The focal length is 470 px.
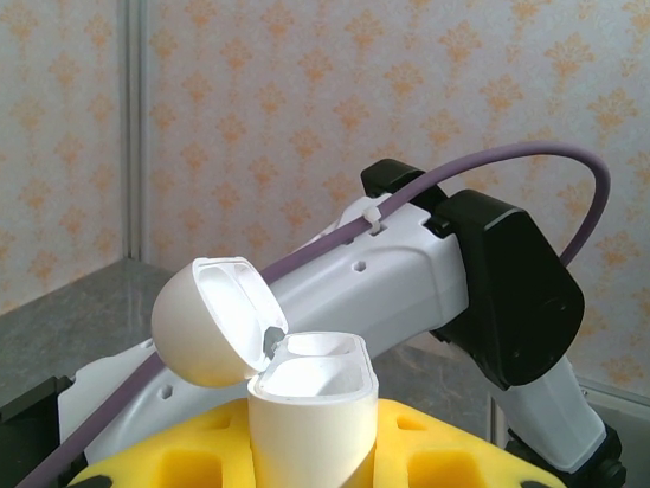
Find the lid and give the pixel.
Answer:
(205, 322)

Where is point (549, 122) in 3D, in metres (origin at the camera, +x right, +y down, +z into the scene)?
(0.315, -0.170, 0.665)

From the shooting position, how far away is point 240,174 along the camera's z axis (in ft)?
2.758

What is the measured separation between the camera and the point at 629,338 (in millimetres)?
710

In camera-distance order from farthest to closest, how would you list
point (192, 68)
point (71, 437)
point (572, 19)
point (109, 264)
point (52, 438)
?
point (109, 264)
point (192, 68)
point (572, 19)
point (52, 438)
point (71, 437)

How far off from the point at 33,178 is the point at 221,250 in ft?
1.116

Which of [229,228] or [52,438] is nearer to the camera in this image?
[52,438]

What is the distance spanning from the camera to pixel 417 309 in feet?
0.681

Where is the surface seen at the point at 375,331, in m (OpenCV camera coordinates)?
(0.022, 0.038, 0.204)

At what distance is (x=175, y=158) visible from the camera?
87.4cm

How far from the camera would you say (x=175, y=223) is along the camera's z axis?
0.919 meters

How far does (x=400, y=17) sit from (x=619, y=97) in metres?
0.316

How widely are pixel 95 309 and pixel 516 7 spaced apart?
2.492ft

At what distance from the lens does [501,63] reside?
66.2 centimetres

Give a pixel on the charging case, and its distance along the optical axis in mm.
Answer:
[311, 424], 65 mm

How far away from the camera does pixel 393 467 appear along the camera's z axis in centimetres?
6.5

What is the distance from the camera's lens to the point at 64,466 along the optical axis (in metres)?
0.157

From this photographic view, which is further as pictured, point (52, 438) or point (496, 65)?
point (496, 65)

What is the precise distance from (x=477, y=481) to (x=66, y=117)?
2.759 ft
